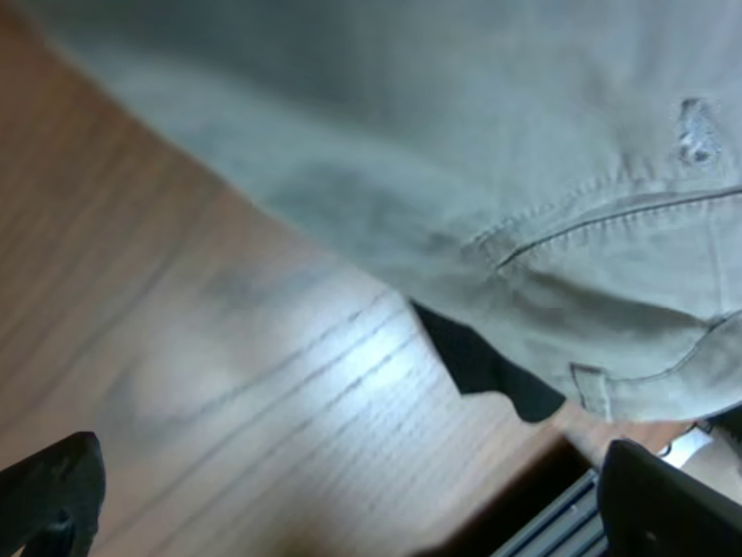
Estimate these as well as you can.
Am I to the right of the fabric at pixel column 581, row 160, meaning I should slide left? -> no
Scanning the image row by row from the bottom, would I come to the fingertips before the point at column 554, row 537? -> no
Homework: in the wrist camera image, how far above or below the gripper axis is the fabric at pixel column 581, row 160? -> up by 41 millimetres
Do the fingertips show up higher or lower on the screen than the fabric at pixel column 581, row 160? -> lower
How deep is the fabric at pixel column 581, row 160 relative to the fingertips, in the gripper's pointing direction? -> 81 millimetres
